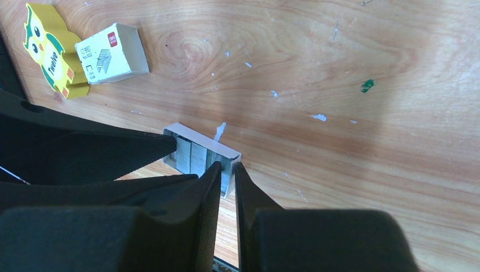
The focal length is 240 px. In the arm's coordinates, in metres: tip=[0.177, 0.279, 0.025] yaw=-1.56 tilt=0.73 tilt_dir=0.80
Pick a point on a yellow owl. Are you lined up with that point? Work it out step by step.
Yellow owl: pixel (50, 42)
Going straight down, the gripper lands at: (237, 159)
Offset right in the image ≈ -0.165 m
Offset up in the image ≈ 0.071 m
Image right, in the arm's axes = (cos(yaw), sin(yaw)) = (cos(-1.56), sin(-1.56)) = (0.011, -1.000)
Image up, in the arm's axes = (-sin(yaw), cos(yaw)) = (1.000, 0.011)
Move = offset right × image right + offset up × image up = -0.165 × (0.011, -1.000) + 0.071 × (1.000, 0.011) = (0.069, 0.166) m
New position = tip + move = (0.177, 0.279) + (0.069, 0.166) = (0.246, 0.445) m
Length of the move = √(0.069² + 0.166²) = 0.180 m
Lined up (within 0.02 m)? 0.180 ≥ 0.02, so no
